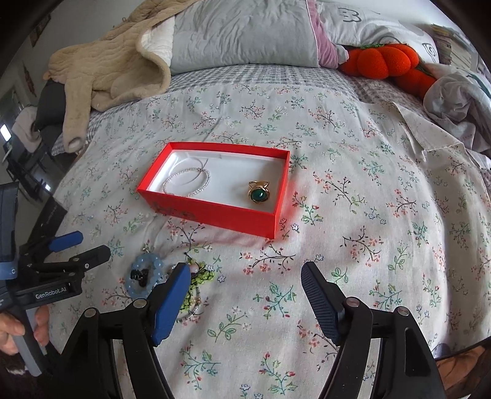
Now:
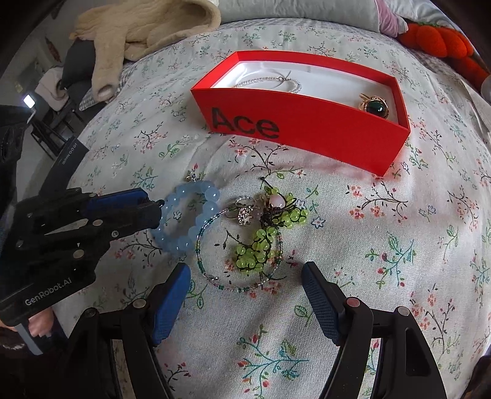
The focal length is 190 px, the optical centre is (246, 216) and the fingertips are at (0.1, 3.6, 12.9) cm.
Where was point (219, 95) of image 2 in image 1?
[154, 196]
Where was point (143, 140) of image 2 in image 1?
[111, 214]
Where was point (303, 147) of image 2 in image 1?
[215, 225]
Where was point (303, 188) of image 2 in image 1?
[211, 258]
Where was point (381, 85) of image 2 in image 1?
[277, 159]
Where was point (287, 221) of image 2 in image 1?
[199, 280]
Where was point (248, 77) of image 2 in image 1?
[178, 167]
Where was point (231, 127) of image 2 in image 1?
[168, 212]
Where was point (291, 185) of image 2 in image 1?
[203, 256]
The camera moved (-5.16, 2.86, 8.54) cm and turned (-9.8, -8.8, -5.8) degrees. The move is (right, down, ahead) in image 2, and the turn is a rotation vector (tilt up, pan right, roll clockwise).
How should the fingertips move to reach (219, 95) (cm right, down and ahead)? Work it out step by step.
Same point in image 1: (154, 196)
Lens distortion: too large to triangulate
Depth by eye ~ 13.2 cm
Right of the camera ~ -2.2 cm
Down from the camera ~ -10.0 cm
Offset = (right, down, depth) - fingertips = (-2.2, -10.0, 13.2) - (0.1, 3.6, 12.9) = (-2.3, -13.6, 0.3) cm
Between the fingers? no
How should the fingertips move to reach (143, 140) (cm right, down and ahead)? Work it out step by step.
Same point in image 1: (111, 214)
Lens distortion: too large to triangulate
Depth by eye ~ 21.4 cm
Right of the camera ~ -13.9 cm
Down from the camera ~ -10.3 cm
Offset = (right, down, depth) - fingertips = (-13.9, -10.3, 21.4) - (0.1, 3.6, 12.9) = (-14.0, -13.9, 8.5) cm
Between the fingers? no
